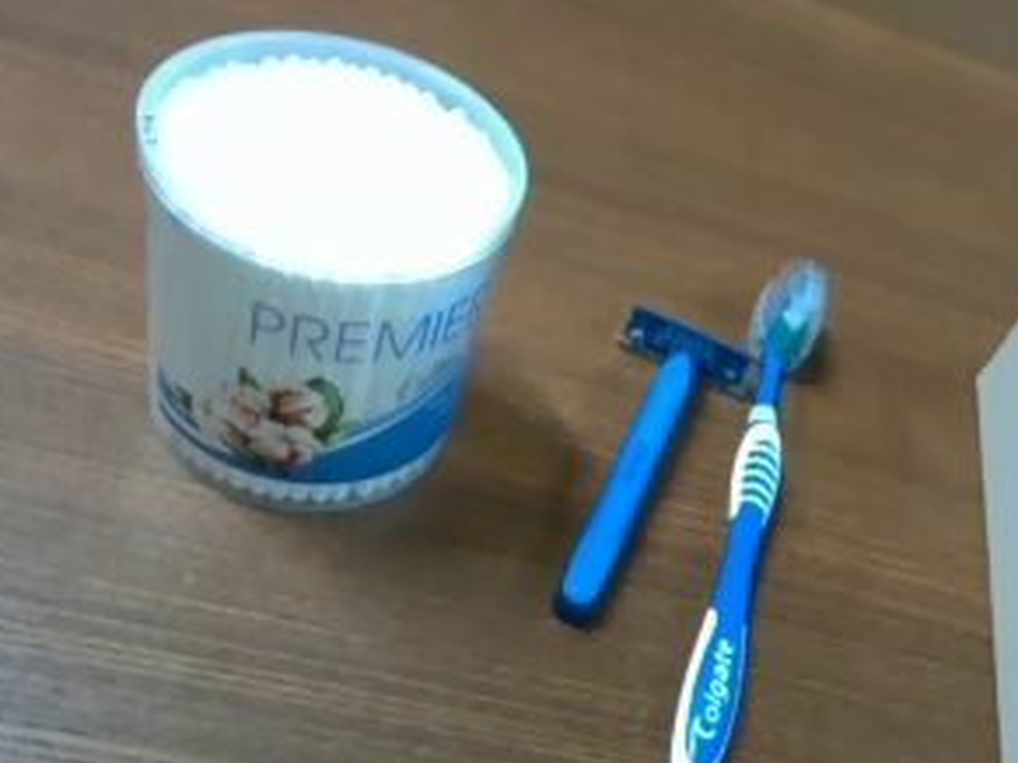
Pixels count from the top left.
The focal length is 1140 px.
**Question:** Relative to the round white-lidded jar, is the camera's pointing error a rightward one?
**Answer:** Yes.

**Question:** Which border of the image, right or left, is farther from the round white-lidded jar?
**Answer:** Right.

